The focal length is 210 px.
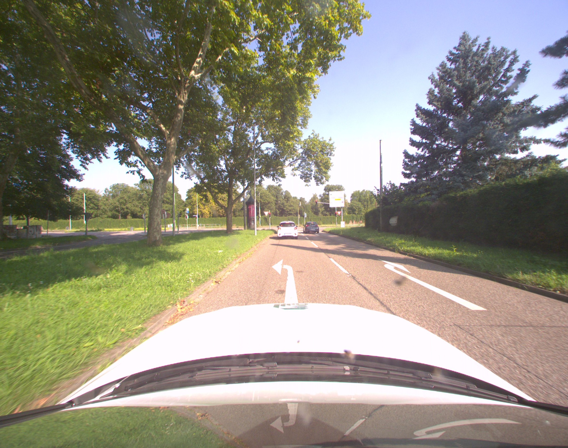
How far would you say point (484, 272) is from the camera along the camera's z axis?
5644mm

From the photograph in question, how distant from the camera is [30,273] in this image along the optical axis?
5.21 m

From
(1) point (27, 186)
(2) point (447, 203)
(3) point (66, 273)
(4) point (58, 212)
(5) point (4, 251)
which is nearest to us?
(3) point (66, 273)

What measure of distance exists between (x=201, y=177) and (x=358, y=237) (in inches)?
690

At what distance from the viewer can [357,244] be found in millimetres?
13282

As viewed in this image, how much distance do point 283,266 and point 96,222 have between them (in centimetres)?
7902

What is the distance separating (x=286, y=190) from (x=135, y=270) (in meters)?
74.0

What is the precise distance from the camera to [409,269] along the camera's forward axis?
6464 millimetres

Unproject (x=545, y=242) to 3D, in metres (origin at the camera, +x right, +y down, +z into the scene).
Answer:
(8.79, 0.65, 7.25)

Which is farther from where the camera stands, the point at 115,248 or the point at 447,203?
the point at 447,203

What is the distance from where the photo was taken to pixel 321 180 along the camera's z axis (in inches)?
966

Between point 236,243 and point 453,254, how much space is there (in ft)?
31.9

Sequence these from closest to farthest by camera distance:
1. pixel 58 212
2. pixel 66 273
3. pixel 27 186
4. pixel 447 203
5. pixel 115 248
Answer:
pixel 66 273 < pixel 115 248 < pixel 447 203 < pixel 27 186 < pixel 58 212

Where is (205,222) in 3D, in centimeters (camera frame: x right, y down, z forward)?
(-2563, -8, 6637)

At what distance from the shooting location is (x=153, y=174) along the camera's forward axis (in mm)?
10901

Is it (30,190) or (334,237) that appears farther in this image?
(30,190)

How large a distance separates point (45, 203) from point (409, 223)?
35.0 metres

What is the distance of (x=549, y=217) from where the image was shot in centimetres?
705

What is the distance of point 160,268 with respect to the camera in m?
5.65

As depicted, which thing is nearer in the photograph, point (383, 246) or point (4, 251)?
point (383, 246)

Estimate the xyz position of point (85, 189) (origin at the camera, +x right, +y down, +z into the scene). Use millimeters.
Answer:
(-67474, -10867, 70743)

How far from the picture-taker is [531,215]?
7.60 meters

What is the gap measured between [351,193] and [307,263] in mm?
26704
